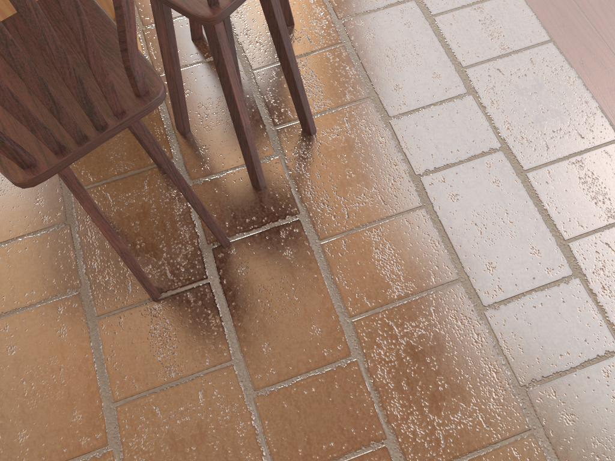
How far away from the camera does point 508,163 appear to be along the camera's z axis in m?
2.02

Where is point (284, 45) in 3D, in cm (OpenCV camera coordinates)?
(-7, -57, 165)

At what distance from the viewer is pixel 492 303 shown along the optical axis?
1.81 metres

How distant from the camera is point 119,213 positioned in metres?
1.99

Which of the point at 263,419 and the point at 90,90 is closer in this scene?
the point at 90,90

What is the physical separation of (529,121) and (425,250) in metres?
0.70

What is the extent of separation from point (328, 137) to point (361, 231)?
41 cm

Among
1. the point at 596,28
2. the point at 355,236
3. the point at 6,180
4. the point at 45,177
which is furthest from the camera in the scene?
the point at 596,28

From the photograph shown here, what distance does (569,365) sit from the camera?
172cm

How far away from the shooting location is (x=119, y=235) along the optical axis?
6.41 feet

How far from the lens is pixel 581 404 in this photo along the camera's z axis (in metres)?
1.68

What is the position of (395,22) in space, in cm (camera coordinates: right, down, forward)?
(38, -90, 230)

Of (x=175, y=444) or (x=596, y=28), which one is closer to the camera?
(x=175, y=444)

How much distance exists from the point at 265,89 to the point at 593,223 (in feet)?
4.42

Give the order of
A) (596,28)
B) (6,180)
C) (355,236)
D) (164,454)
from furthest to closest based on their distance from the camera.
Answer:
(596,28) > (6,180) > (355,236) > (164,454)

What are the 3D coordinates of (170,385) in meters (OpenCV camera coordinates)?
(-0.45, 0.51, 1.74)

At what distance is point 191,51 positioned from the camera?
227 centimetres

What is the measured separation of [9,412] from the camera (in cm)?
172

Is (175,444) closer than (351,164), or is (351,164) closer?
(175,444)

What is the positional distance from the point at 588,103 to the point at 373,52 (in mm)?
881

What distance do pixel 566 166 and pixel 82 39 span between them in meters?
1.76

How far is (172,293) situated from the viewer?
186cm

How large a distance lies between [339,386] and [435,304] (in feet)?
1.41
